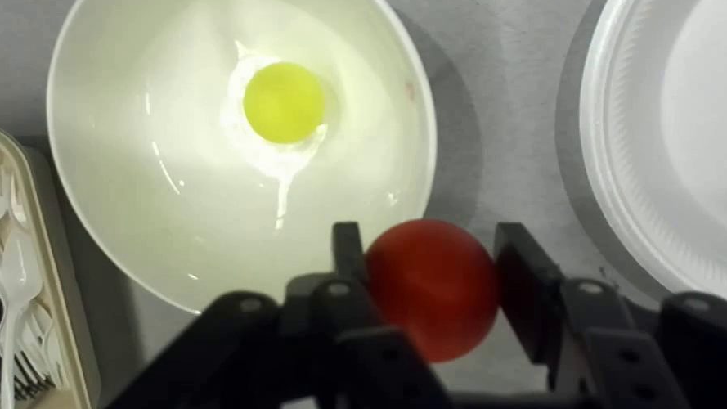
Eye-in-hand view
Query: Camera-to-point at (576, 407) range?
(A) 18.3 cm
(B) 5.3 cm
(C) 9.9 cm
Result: C
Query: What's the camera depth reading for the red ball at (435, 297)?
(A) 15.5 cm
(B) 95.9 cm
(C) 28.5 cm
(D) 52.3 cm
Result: A
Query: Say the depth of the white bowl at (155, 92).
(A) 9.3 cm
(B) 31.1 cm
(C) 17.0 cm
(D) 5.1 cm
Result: B
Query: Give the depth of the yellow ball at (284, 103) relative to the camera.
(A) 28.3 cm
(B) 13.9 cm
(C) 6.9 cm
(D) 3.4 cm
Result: A
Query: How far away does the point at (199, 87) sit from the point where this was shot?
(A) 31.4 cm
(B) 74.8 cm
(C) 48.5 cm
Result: A
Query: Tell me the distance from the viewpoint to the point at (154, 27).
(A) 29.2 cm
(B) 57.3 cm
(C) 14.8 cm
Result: A
